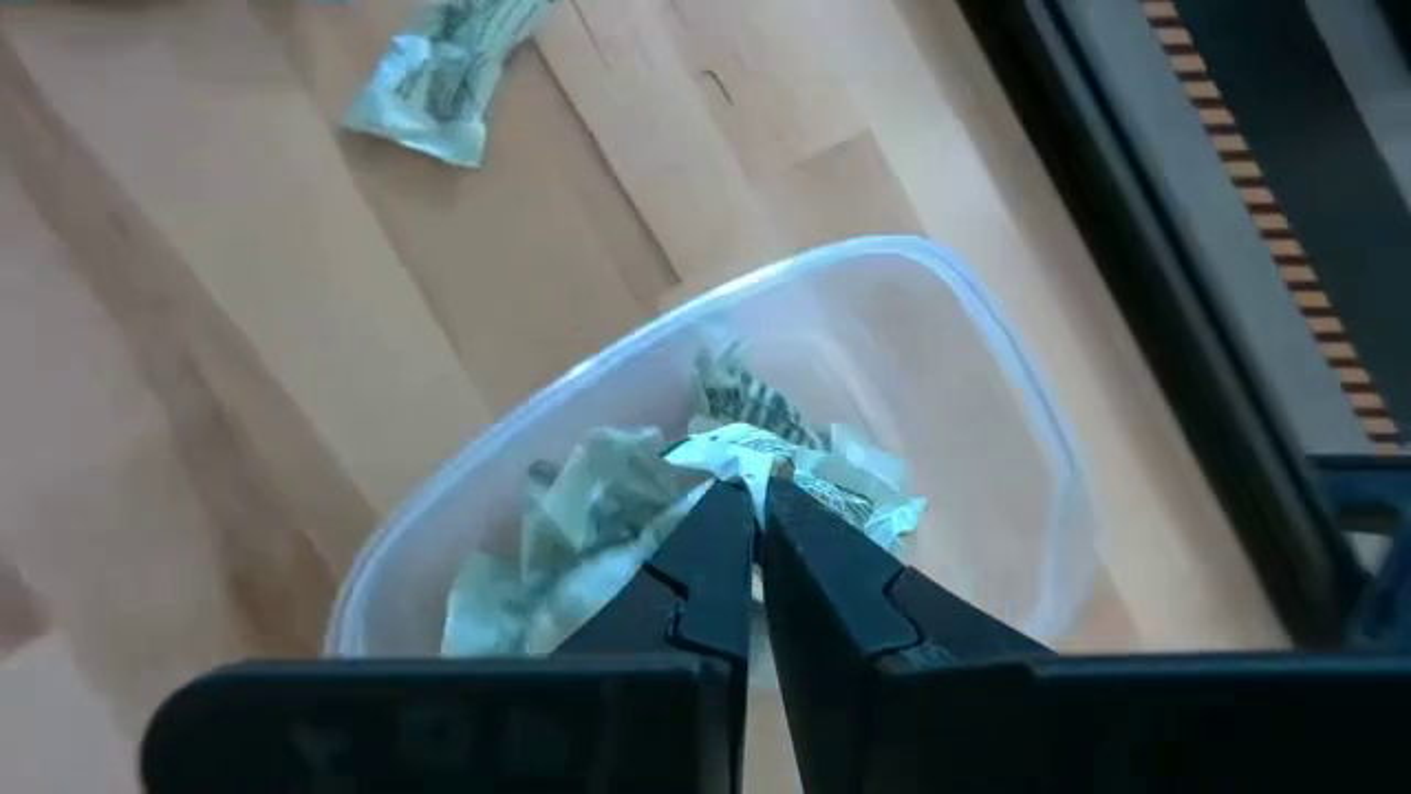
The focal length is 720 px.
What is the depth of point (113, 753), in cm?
13.2
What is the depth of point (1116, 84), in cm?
21.6
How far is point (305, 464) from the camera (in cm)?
14.8
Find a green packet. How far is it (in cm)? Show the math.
Position in the image: (428, 91)
Endpoints: (393, 38), (495, 85)
Size in pixels = √((495 − 393)² + (85 − 38)²) = 112 px
Actual size ≈ 2.4 cm
Depth = focal length × actual size / size in pixels = 720 × 2.4 / 112 = 15.4 cm
